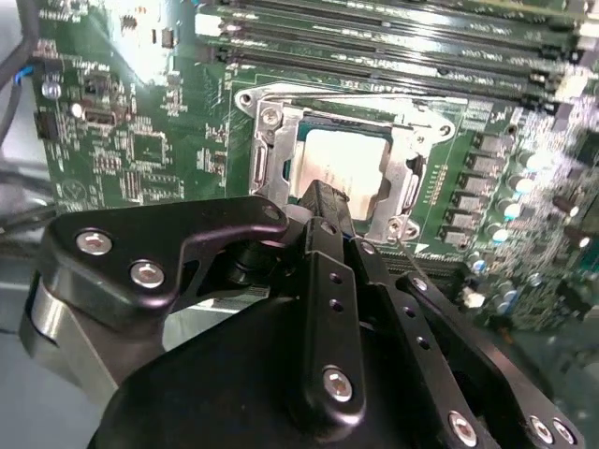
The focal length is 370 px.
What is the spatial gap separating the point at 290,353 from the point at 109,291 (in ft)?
0.115

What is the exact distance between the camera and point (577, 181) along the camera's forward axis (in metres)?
0.190

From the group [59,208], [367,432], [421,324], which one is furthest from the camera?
[59,208]

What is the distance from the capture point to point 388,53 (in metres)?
0.159

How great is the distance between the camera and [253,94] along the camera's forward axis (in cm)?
16.8

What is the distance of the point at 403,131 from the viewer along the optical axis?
17.1 cm

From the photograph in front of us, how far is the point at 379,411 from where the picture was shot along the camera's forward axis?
7.0cm

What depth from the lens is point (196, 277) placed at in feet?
0.308

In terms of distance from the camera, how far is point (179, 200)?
19.5 cm

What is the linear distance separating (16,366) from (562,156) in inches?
11.10

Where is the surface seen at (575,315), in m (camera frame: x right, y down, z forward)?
(0.158, 0.053, 0.208)

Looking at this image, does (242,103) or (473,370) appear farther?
(242,103)

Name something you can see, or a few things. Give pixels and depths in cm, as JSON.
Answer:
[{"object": "cpu", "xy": [346, 158], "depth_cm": 17.6}]

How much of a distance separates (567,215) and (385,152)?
0.365 feet

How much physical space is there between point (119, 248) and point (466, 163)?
0.547ft

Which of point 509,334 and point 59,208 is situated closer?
point 59,208

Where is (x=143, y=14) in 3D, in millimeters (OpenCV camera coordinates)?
(-65, -87, 154)

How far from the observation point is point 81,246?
0.068 m
